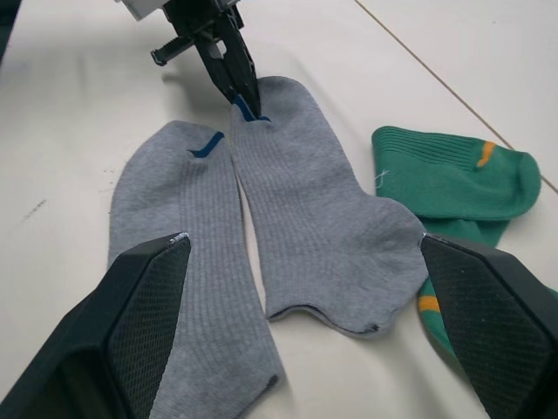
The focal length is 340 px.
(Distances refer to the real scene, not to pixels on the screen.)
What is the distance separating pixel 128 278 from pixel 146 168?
0.540 feet

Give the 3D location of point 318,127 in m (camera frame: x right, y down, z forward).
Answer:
(0.031, -0.060, 0.258)

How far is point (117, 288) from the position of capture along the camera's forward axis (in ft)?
0.218

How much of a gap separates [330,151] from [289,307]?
12.1 cm

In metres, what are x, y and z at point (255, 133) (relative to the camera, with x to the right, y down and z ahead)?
(-0.017, -0.055, 0.256)

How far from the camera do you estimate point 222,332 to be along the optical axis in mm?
160

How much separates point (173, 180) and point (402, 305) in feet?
0.500

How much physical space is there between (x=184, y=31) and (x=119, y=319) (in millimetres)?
237

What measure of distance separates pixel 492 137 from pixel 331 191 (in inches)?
6.22

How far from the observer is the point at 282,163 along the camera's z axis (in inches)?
9.45

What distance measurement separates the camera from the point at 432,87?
12.52 inches

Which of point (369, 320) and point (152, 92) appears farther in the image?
point (152, 92)

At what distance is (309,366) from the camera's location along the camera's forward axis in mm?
159

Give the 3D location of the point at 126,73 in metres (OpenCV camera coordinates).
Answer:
(-0.133, -0.117, 0.297)

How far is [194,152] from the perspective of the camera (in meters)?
0.232

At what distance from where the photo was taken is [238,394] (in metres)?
0.145

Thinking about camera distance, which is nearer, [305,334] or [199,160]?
[305,334]

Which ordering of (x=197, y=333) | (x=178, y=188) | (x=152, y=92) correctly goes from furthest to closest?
(x=152, y=92) → (x=178, y=188) → (x=197, y=333)

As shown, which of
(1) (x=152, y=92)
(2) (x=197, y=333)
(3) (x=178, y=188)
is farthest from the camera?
(1) (x=152, y=92)

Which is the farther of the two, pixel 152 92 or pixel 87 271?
pixel 152 92

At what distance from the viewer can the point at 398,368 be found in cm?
16.2

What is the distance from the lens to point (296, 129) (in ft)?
0.849

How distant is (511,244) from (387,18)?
0.316 meters
